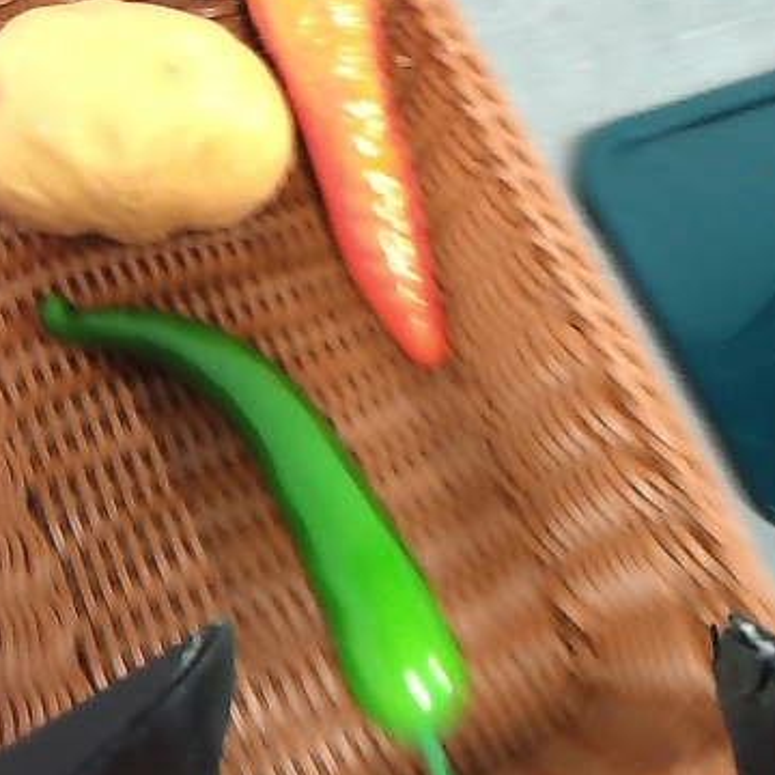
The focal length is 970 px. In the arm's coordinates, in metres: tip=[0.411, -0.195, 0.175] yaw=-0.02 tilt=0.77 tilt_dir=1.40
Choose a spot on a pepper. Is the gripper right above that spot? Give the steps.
Pepper: pixel (392, 640)
Where the gripper would land: (415, 749)
Error right in the picture: about -0.006 m
Error up in the picture: about 0.025 m
Picture right, in the arm's axes = (cos(yaw), sin(yaw)) = (cos(-0.02), sin(-0.02)) = (1.000, -0.020)
Picture up, in the arm's axes = (-sin(yaw), cos(yaw)) = (0.020, 1.000)
Move = error right * picture right + error up * picture up = -0.006 * (1.000, -0.020) + 0.025 * (0.020, 1.000) = (-0.005, 0.025) m
Target = tip + move = (0.411, -0.195) + (-0.005, 0.025) = (0.406, -0.170) m
Length of the move = sqrt((-0.005)^2 + 0.025^2) = 0.025 m
Lined up (within 0.02 m)? 0.025 >= 0.02, so no
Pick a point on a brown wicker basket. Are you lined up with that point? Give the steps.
Brown wicker basket: pixel (44, 511)
Where the gripper would land: (415, 749)
Error right in the picture: about -0.102 m
Error up in the picture: about 0.065 m
Picture right, in the arm's axes = (cos(yaw), sin(yaw)) = (cos(-0.02), sin(-0.02)) = (1.000, -0.020)
Picture up, in the arm's axes = (-sin(yaw), cos(yaw)) = (0.020, 1.000)
Move = error right * picture right + error up * picture up = -0.102 * (1.000, -0.020) + 0.065 * (0.020, 1.000) = (-0.101, 0.067) m
Target = tip + move = (0.411, -0.195) + (-0.101, 0.067) = (0.310, -0.128) m
Length of the move = sqrt((-0.101)^2 + 0.067^2) = 0.121 m
Lined up (within 0.02 m)? 0.121 >= 0.02, so no
